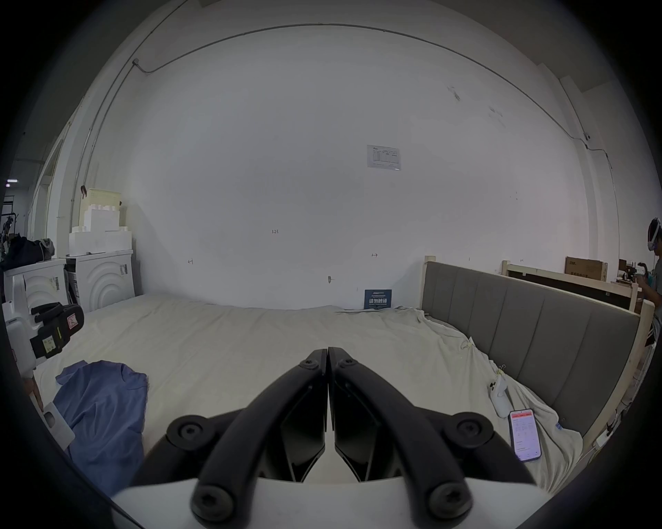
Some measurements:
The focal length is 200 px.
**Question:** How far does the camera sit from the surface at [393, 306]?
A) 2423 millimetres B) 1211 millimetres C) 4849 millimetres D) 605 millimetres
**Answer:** B) 1211 millimetres

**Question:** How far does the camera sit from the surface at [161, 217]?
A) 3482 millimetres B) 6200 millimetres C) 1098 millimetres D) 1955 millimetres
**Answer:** C) 1098 millimetres

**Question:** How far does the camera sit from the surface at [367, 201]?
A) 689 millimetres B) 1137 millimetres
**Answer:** B) 1137 millimetres

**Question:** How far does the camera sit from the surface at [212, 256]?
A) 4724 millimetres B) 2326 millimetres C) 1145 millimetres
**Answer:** C) 1145 millimetres

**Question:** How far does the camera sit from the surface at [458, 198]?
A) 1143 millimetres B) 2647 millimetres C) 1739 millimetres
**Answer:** A) 1143 millimetres

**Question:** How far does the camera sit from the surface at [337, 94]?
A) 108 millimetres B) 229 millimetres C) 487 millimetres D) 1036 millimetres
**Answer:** D) 1036 millimetres

